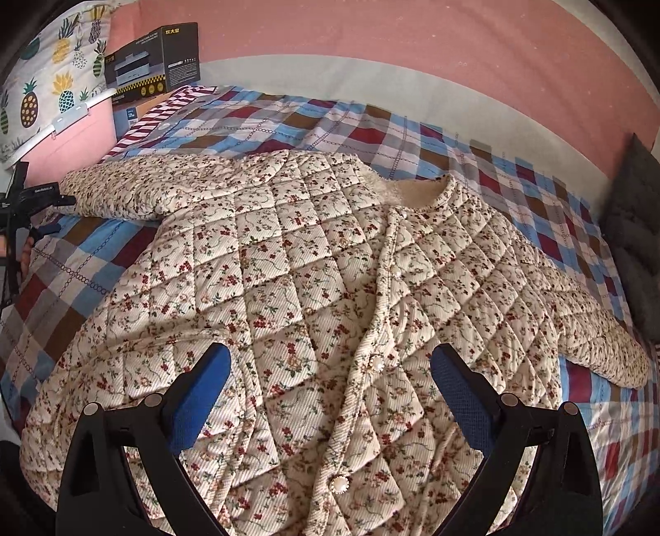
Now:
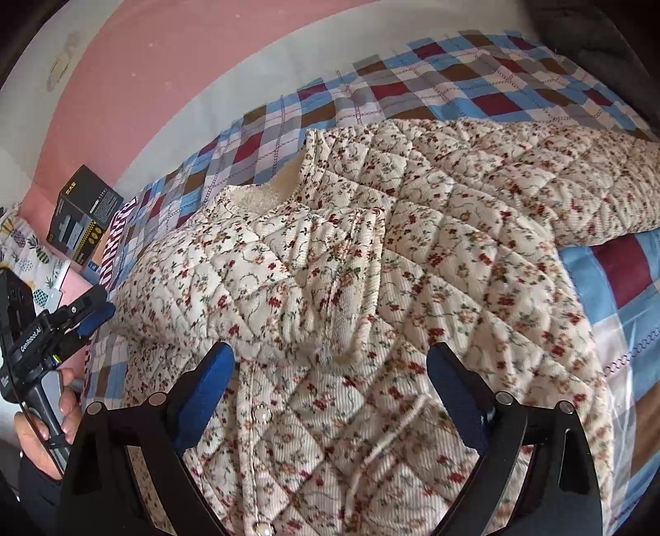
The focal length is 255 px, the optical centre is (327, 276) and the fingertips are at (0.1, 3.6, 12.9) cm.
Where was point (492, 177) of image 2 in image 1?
[545, 293]
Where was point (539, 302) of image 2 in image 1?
[549, 367]
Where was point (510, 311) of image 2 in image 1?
[537, 364]
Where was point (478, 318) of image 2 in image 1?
[524, 359]
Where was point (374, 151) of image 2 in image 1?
[490, 229]
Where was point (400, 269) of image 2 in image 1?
[493, 309]
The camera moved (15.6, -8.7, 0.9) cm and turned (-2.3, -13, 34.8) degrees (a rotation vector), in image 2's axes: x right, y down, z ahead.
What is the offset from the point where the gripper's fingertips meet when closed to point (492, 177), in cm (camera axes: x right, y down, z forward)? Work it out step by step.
In image 1: (545, 293)
Lens distortion: too large to triangulate
Depth by eye ≈ 16.2 cm
Right of the camera ≈ 13.3 cm
Down from the camera ≈ -8.0 cm
From the fingertips = (right, down, depth) − fingertips = (13.3, -8.0, 16.2) − (0.1, 3.6, 12.9) = (13.2, -11.6, 3.3) cm
Between the fingers? no
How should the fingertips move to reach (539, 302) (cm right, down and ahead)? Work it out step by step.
In image 1: (549, 367)
Lens distortion: too large to triangulate
Depth by eye ≈ 11.1 cm
Right of the camera ≈ 12.6 cm
Down from the camera ≈ 1.5 cm
From the fingertips = (right, down, depth) − fingertips = (12.6, 1.5, 11.1) − (0.1, 3.6, 12.9) = (12.5, -2.1, -1.8) cm
Between the fingers? no
